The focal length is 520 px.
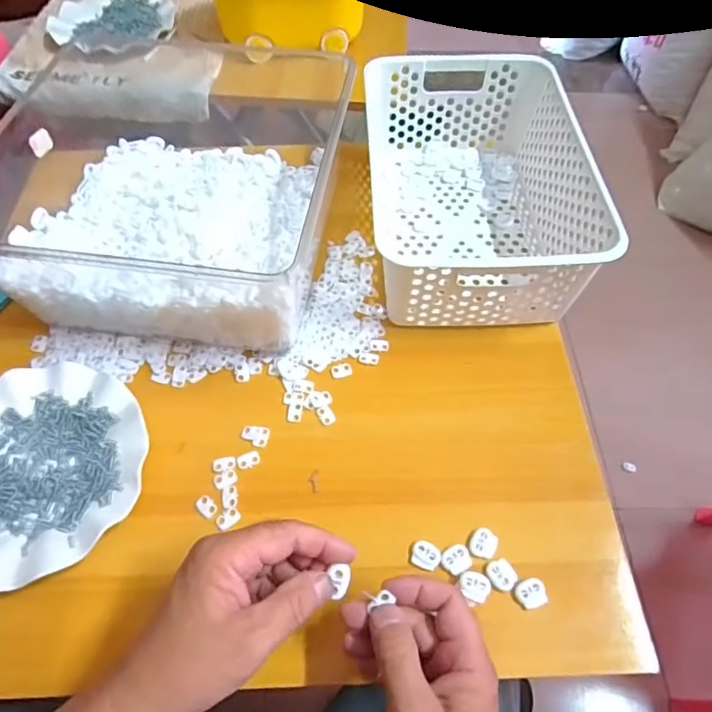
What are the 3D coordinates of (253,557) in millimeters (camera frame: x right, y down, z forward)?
(-58, 113, 293)

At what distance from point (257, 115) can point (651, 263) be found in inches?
34.56

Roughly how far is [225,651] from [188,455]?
207 mm

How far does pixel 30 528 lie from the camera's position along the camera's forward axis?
41.1cm

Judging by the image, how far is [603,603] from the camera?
0.398m

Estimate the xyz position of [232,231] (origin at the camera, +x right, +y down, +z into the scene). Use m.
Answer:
(-0.119, -0.120, 0.503)

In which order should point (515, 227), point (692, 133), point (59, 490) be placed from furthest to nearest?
point (692, 133)
point (515, 227)
point (59, 490)

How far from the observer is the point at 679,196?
4.205 ft

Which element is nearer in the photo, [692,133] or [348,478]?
[348,478]

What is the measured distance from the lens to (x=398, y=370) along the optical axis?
48.9 centimetres

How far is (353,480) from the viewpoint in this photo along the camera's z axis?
17.27 inches

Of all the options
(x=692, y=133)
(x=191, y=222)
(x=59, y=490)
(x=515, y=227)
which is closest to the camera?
(x=59, y=490)

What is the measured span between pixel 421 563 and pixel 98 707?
22.6 cm

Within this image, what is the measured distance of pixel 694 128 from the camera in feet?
4.692

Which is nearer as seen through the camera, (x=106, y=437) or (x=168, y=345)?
(x=106, y=437)

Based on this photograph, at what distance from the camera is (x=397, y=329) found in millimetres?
513

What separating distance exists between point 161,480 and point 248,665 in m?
0.202

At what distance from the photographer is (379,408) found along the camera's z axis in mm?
471

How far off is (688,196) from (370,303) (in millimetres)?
1119

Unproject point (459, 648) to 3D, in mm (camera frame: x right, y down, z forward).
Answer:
(60, 171, 304)

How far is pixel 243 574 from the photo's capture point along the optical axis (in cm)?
28.9

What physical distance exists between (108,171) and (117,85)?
25.2cm
